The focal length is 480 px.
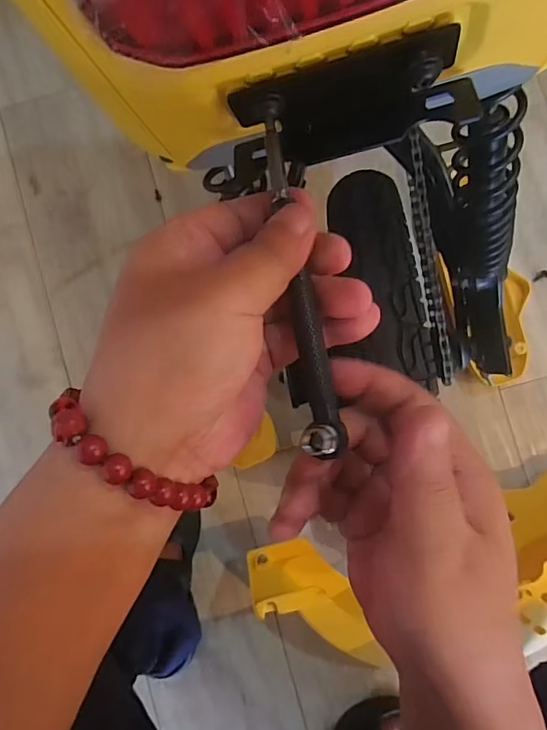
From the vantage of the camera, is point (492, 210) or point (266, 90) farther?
point (492, 210)

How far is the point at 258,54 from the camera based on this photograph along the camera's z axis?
0.20 metres

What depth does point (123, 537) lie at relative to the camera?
173mm

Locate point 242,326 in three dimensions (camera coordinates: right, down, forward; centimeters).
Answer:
(-1.0, -1.3, 16.5)

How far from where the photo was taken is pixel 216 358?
15.9cm

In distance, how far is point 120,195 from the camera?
0.74 m

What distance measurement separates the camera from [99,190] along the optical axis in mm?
729

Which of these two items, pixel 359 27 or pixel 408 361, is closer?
pixel 359 27

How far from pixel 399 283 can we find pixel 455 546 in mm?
209

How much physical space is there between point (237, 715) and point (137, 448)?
27.59 inches

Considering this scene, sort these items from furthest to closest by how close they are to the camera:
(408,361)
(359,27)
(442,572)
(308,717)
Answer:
(308,717) > (408,361) > (359,27) > (442,572)

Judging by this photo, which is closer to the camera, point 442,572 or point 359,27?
point 442,572

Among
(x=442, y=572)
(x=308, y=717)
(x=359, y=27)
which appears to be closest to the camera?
(x=442, y=572)

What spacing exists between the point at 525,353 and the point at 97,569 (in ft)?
2.14

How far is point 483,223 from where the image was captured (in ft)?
1.15

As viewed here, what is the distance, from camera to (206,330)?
156 mm

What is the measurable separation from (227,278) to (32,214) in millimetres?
680

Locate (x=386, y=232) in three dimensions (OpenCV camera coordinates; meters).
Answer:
(0.082, -0.096, 0.350)

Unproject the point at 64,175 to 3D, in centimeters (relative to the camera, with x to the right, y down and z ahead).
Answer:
(-31.1, -28.2, 71.9)

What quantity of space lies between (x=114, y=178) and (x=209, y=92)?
58.4 cm

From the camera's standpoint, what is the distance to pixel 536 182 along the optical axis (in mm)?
702

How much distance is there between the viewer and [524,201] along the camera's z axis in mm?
708

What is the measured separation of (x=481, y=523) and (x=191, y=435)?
109mm
